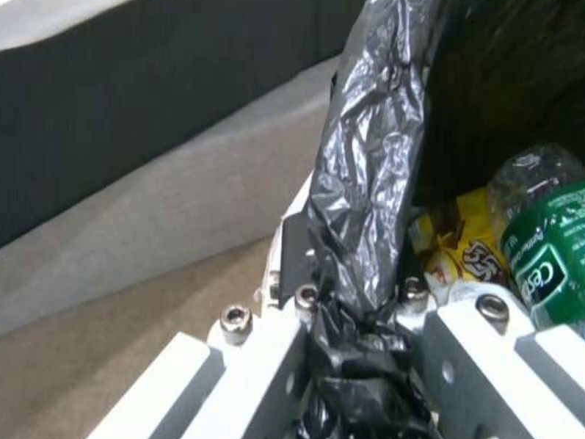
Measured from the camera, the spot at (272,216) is 51.1 centimetres away.
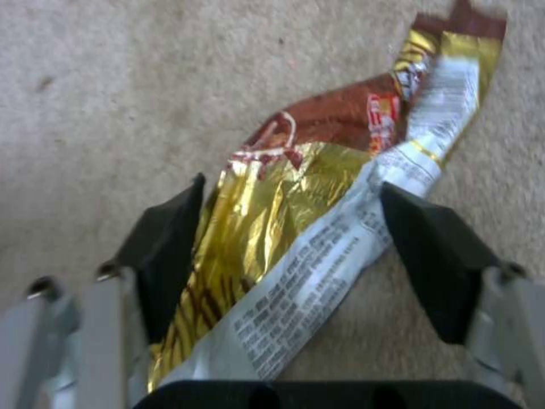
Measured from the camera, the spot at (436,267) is 9.8 centimetres away.
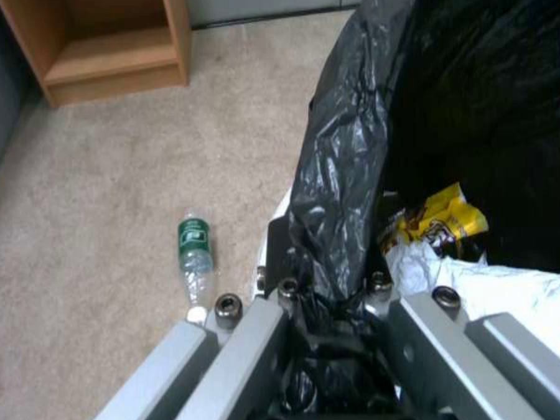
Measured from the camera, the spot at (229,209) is 60.6 centimetres away.
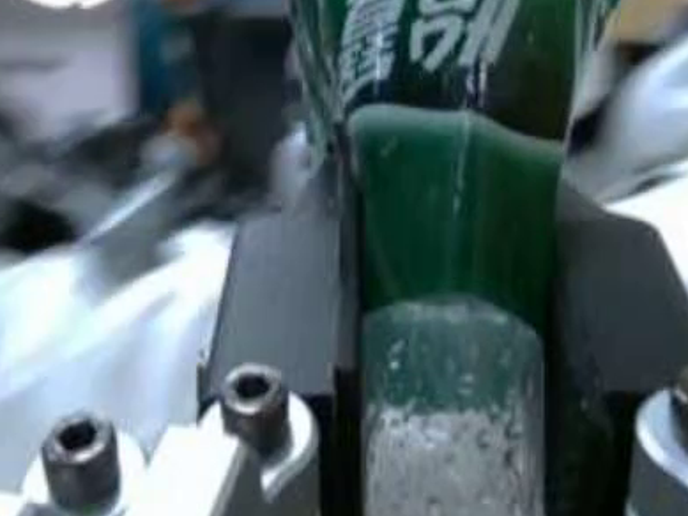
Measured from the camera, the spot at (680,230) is 49.4 centimetres away.
